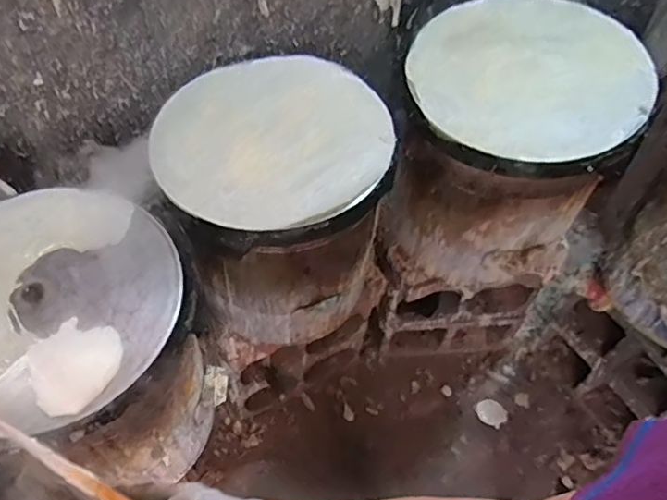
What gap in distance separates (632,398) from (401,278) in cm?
76.7

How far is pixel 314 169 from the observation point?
94.3cm

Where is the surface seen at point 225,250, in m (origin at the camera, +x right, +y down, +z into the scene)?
(-0.172, 0.003, 0.895)

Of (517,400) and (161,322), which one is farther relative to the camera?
(517,400)

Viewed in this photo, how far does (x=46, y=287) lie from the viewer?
2.390 ft

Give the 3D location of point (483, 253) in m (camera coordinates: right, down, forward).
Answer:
(0.298, 0.015, 1.221)

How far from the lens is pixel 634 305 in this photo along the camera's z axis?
128.7 centimetres

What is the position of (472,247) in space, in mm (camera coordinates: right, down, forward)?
(275, 2, 1215)

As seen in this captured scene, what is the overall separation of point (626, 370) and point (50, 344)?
143.5 centimetres

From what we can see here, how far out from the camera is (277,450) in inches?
63.28

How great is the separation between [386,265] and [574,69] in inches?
23.40

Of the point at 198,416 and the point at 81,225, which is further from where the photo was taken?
the point at 198,416

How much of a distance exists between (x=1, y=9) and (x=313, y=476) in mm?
1345

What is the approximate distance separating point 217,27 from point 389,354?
106.6cm

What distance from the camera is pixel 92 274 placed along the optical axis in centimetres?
74.6

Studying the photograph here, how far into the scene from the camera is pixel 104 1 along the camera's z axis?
1019 millimetres

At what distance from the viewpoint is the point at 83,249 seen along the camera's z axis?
775 mm

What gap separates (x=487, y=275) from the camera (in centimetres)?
129.2

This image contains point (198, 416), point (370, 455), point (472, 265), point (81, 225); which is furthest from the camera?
point (370, 455)

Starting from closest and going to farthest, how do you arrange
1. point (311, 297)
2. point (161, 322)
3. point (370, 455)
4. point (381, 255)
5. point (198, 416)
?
point (161, 322)
point (198, 416)
point (311, 297)
point (381, 255)
point (370, 455)

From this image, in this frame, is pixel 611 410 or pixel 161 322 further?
pixel 611 410

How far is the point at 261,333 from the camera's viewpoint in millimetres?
1169

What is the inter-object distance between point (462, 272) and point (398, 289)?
20.6cm
